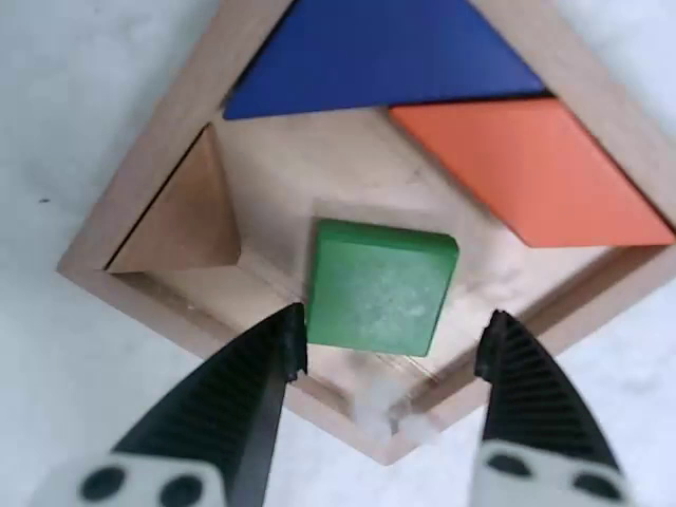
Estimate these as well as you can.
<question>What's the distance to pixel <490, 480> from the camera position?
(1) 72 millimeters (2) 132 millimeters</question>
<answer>1</answer>
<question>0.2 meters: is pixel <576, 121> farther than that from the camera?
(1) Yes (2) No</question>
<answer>2</answer>
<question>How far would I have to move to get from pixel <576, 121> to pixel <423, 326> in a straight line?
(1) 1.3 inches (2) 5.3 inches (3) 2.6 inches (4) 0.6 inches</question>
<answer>3</answer>
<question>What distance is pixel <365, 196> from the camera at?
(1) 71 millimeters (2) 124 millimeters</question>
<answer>2</answer>
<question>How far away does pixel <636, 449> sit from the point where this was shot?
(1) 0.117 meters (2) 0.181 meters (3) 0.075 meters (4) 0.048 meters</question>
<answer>2</answer>
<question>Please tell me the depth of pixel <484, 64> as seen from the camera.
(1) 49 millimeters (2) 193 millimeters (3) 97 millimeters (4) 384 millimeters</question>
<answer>3</answer>
